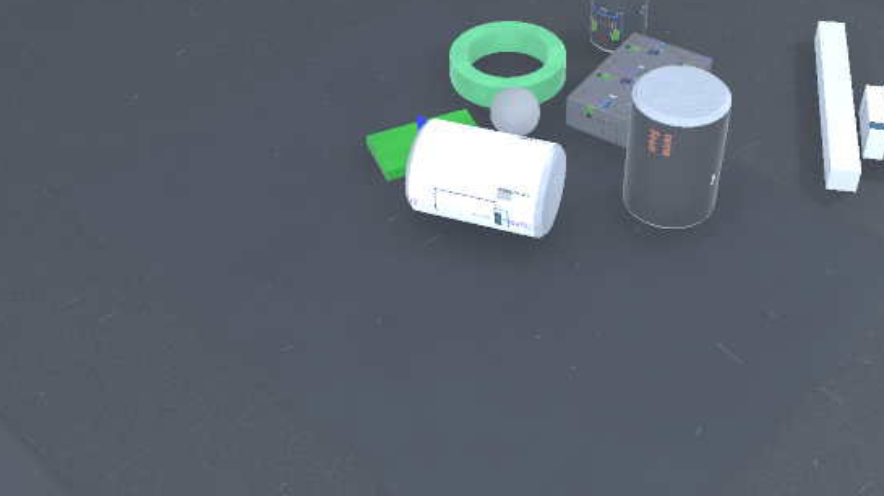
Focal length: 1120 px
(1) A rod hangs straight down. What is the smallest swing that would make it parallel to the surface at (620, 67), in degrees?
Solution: 90
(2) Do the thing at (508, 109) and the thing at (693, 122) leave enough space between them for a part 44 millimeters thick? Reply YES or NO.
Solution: YES.
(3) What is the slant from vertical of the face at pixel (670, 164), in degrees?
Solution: 0
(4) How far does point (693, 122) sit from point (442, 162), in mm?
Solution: 189
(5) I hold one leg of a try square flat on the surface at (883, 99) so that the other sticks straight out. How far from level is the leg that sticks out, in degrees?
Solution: 90
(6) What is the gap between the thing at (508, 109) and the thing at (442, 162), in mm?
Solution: 49
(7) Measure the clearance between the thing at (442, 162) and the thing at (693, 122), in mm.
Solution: 47
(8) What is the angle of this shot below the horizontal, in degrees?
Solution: 44
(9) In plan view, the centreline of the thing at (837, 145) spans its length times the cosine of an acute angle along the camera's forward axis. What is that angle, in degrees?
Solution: 14
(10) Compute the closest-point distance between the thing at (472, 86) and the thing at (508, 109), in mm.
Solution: 11
